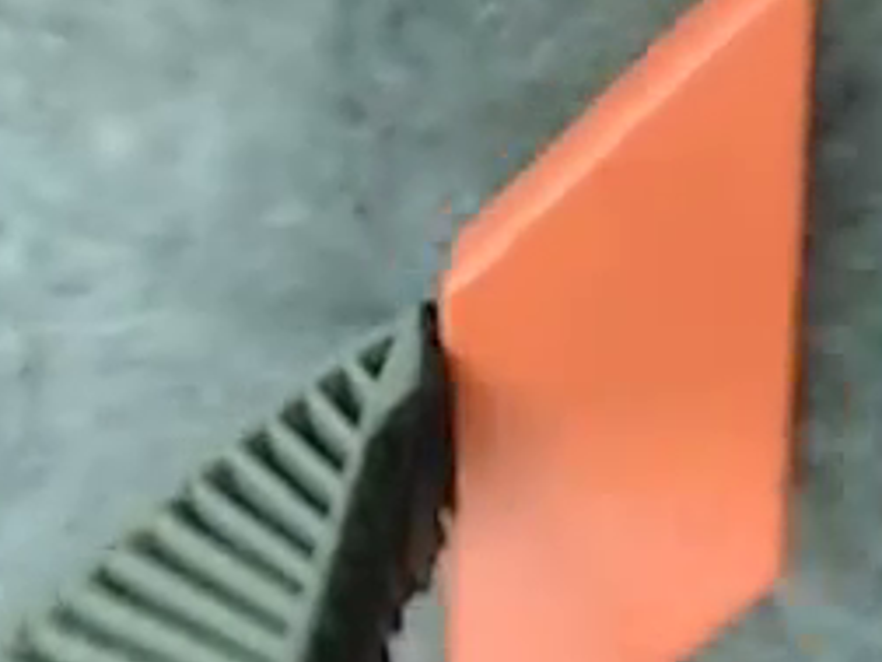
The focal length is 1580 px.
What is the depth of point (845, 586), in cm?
12.5
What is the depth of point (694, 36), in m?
0.11
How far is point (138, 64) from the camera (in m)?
0.11
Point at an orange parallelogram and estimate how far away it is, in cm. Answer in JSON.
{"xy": [628, 348], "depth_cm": 11.2}
